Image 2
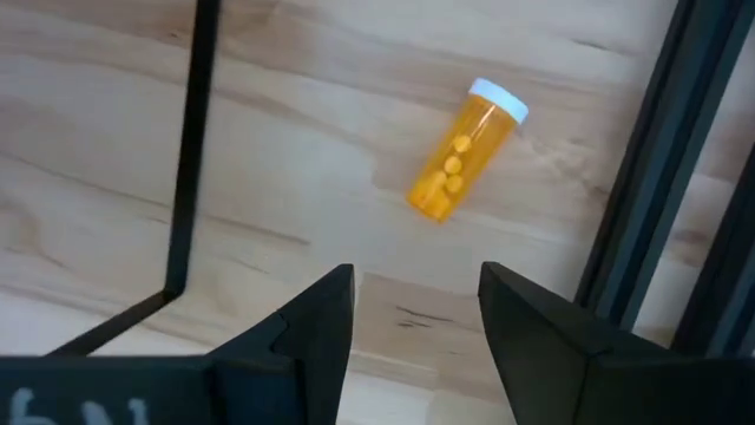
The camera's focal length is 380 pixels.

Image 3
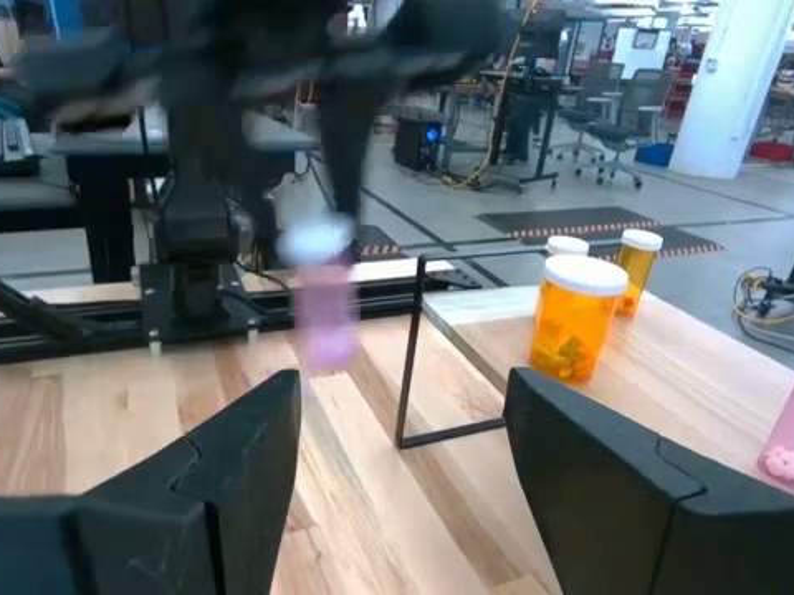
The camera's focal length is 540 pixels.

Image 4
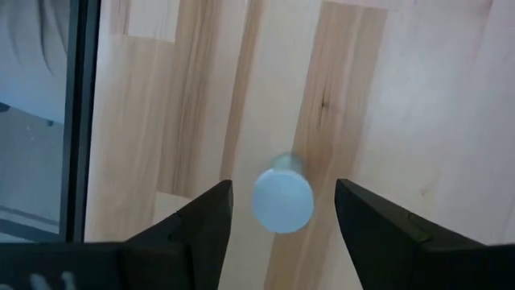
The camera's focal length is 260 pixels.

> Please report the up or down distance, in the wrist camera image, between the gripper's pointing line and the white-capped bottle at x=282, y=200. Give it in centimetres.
down: 0.3 cm
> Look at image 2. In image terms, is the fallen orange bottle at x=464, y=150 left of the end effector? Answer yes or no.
no
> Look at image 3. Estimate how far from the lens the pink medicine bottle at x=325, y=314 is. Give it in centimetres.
22.0 cm
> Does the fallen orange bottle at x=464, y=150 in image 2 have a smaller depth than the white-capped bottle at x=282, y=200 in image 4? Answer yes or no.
no
